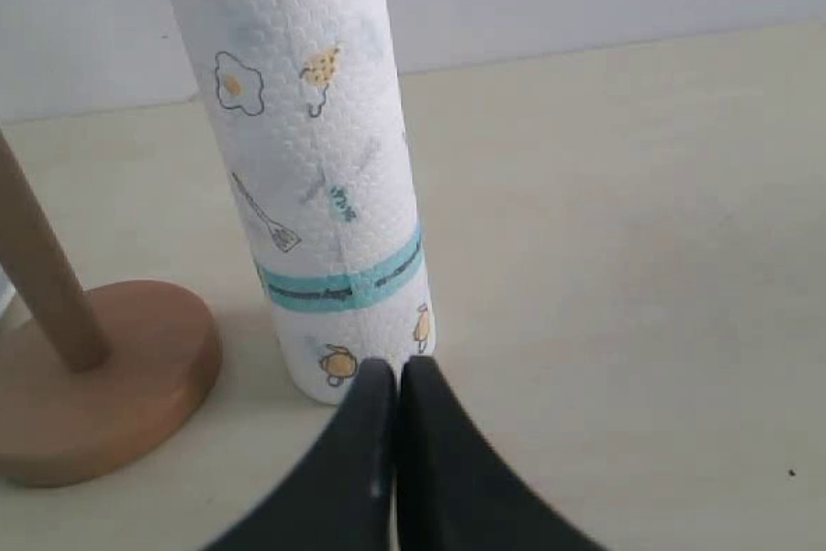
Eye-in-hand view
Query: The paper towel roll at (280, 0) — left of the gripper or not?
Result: Yes
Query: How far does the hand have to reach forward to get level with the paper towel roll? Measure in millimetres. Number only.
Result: 146
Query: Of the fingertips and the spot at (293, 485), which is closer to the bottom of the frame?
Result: The spot at (293, 485)
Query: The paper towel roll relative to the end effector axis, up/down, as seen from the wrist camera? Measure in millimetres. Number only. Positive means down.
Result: -60
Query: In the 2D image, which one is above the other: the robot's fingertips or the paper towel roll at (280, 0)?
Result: The paper towel roll at (280, 0)
